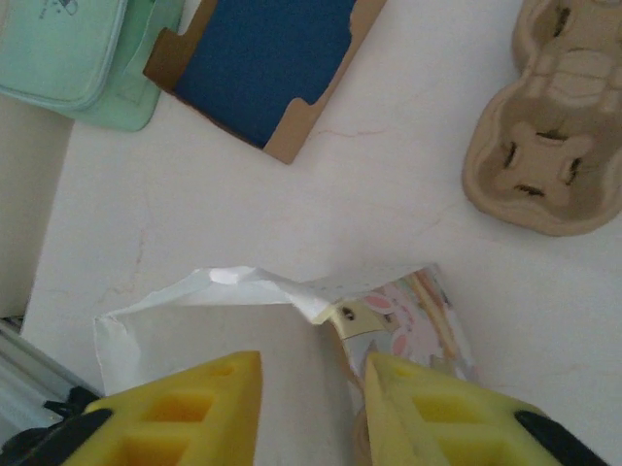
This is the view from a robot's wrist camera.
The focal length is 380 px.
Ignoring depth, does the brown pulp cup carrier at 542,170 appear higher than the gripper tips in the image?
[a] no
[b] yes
b

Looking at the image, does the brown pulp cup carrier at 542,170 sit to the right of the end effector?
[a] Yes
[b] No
a

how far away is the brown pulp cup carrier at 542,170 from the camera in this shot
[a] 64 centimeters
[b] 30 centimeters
b

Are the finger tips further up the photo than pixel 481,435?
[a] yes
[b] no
a

